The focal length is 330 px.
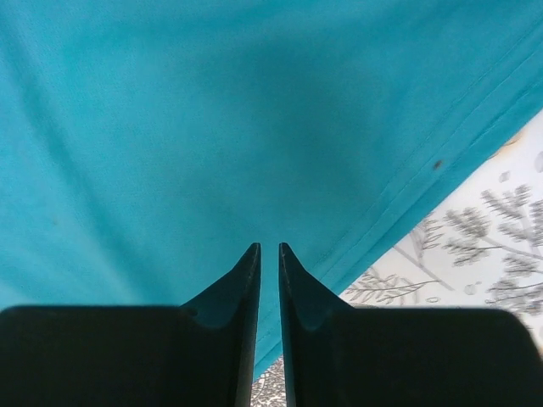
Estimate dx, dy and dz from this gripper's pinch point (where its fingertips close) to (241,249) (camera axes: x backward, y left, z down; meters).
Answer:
(-0.034, 0.015, 0.004)

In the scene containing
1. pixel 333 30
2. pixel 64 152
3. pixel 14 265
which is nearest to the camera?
pixel 333 30

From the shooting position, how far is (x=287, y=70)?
14.9cm

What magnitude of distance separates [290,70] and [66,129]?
0.113 m

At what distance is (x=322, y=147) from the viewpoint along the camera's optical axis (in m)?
0.159

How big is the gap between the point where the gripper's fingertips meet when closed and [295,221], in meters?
0.029

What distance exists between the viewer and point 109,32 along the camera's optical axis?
0.147 m

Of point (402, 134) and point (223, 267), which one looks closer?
point (402, 134)

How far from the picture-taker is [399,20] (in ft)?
0.453

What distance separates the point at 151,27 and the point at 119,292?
0.481 ft

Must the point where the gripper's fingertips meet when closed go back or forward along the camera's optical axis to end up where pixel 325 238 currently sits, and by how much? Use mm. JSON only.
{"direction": "forward", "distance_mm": 25}

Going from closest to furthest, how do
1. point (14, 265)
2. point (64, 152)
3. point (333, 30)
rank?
1. point (333, 30)
2. point (64, 152)
3. point (14, 265)

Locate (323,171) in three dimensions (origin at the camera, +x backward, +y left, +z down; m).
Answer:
(-0.162, -0.025, -0.017)

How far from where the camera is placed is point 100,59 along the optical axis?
15.2 cm

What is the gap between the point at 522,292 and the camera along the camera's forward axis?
185 mm

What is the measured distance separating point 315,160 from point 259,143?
0.092ft

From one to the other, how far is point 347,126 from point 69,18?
0.133 meters

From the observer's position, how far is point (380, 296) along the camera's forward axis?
192 millimetres

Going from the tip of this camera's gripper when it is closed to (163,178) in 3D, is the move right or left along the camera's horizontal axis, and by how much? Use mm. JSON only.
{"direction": "left", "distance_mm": 54}

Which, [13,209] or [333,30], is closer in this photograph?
[333,30]

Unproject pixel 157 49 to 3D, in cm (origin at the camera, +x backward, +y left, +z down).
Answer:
(-14.9, 5.2, -7.1)

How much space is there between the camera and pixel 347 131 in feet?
0.510

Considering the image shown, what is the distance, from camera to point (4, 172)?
0.573ft

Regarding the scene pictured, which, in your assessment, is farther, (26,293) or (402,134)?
(26,293)

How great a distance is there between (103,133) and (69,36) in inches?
1.74

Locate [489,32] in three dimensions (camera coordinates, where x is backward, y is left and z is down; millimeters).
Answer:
(-139, -92, -74)

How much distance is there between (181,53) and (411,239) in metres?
0.147
